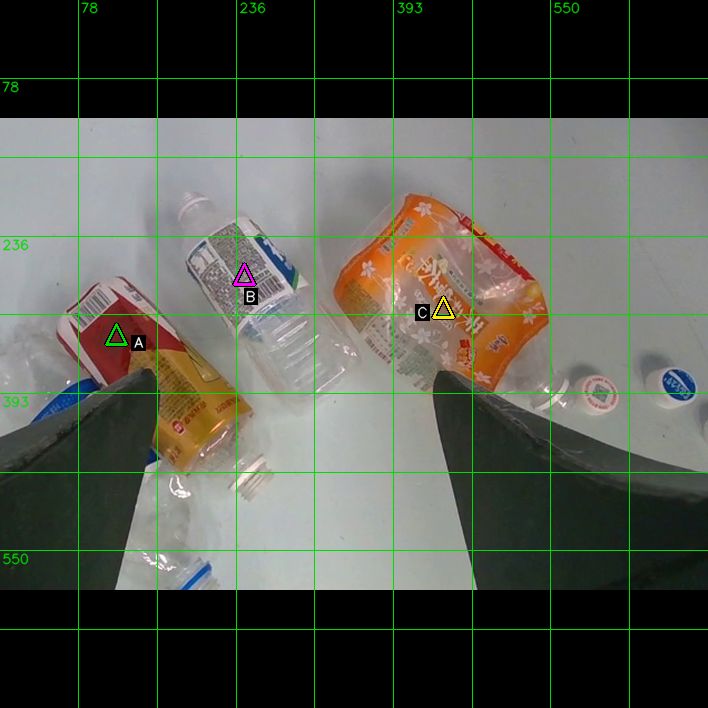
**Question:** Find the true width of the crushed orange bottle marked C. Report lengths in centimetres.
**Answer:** 12.0

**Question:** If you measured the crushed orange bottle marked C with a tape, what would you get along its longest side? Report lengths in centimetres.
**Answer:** 18.4

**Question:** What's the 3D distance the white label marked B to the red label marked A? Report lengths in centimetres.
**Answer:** 9.6

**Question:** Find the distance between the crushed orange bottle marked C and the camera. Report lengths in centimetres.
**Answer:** 35.2

